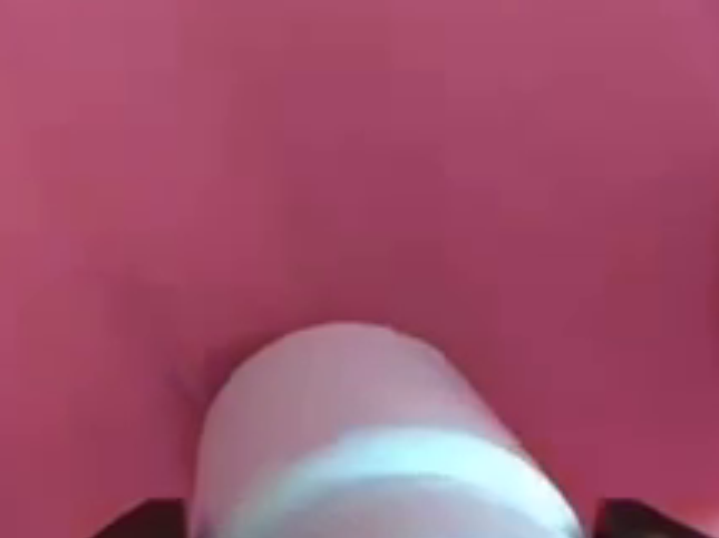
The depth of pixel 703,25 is 15cm.
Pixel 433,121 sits 14cm from the camera.
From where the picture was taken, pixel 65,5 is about 14cm away.
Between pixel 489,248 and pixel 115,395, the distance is 5cm.
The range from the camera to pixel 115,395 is 14cm.
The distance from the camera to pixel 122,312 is 14cm.
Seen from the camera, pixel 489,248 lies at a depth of 15cm.
